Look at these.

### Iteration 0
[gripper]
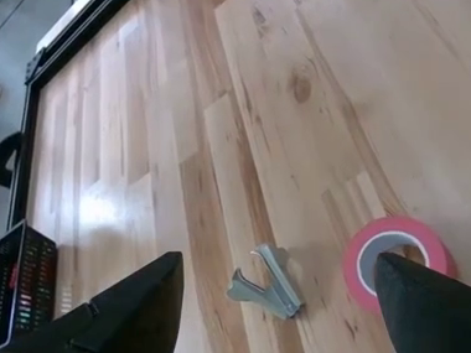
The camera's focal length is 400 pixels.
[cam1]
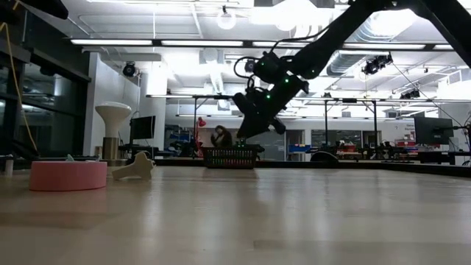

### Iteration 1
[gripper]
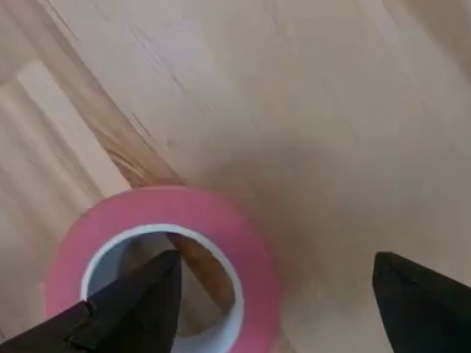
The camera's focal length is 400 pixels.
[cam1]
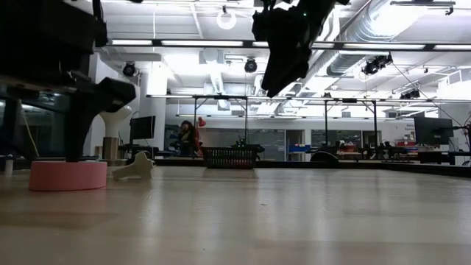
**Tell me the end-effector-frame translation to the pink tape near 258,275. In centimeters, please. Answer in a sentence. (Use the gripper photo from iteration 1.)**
The displacement from the fingertips to the pink tape near 258,275 in the end-effector frame is 0.6 centimetres left, 0.4 centimetres up and 0.6 centimetres back.

